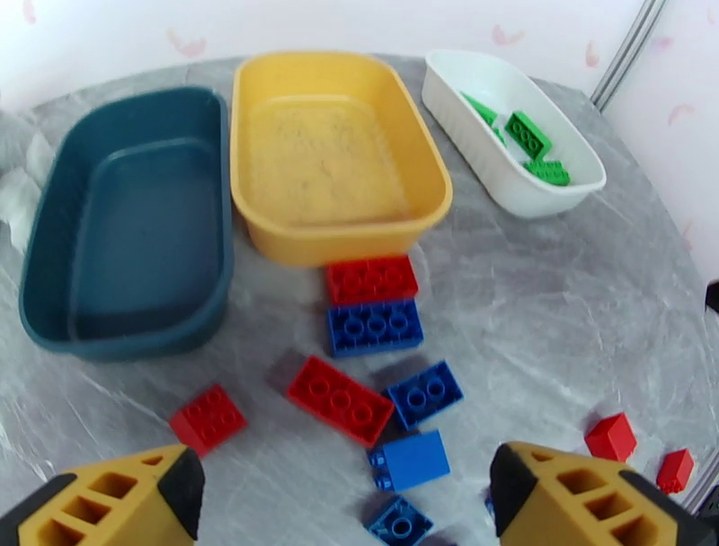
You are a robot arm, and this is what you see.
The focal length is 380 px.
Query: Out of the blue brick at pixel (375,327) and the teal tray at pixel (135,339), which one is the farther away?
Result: Probably the blue brick.
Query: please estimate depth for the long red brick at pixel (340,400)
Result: About 235mm from the camera.
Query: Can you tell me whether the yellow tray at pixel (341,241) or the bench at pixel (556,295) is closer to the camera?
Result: The yellow tray is the nearer one.
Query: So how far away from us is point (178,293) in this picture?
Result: Estimated at 265mm.
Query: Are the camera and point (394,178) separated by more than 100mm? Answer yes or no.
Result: Yes
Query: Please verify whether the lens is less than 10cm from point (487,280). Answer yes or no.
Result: No
